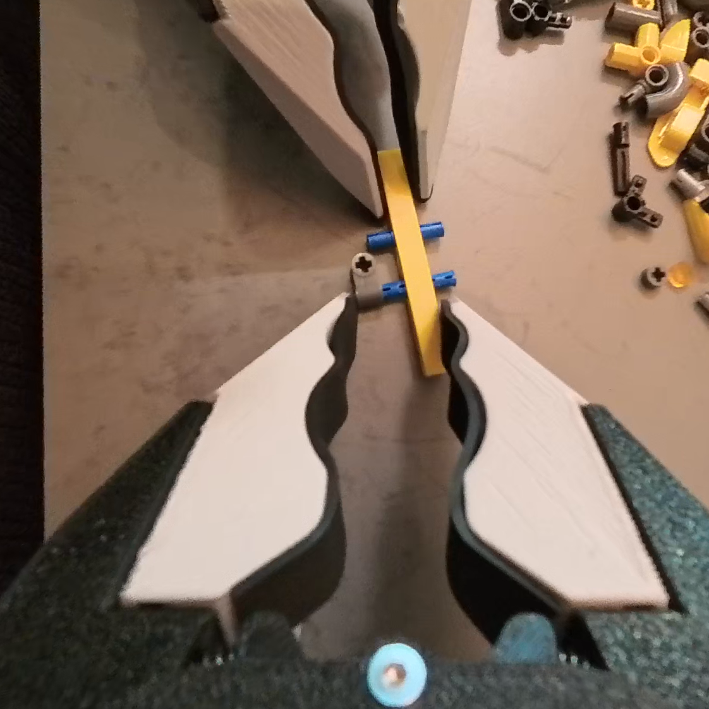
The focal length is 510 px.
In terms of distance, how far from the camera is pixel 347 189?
151 mm

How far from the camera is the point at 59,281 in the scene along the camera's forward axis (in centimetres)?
15.9

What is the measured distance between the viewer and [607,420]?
87 millimetres

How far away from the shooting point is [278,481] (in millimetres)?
80

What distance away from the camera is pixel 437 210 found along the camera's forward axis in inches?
6.36

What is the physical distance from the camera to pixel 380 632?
14.5 centimetres

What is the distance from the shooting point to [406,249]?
6.01 inches

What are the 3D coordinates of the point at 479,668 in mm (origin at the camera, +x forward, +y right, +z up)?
(52, 13, -33)

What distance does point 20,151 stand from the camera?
0.559 ft

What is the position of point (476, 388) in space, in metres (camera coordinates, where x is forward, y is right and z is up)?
(0.097, 0.025, -0.007)

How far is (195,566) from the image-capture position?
0.227 feet

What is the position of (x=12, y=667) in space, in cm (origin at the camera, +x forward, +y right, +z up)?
(6.1, -3.7, -3.4)
